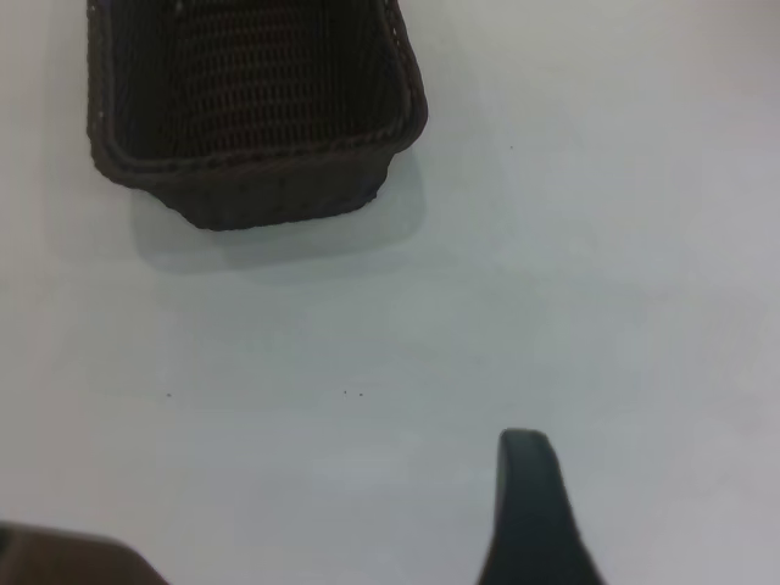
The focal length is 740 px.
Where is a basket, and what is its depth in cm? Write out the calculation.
Location: (262, 156)
Opposite edges: (88, 115), (427, 115)
Size in the image = 427 - 88 = 339 px
True size: about 20.1 cm
Distance = focal length * true size / size in the image = 740 * 20.1 / 339 = 43.9 cm
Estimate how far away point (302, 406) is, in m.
0.456
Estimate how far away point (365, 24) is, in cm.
52.8
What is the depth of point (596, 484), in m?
0.438
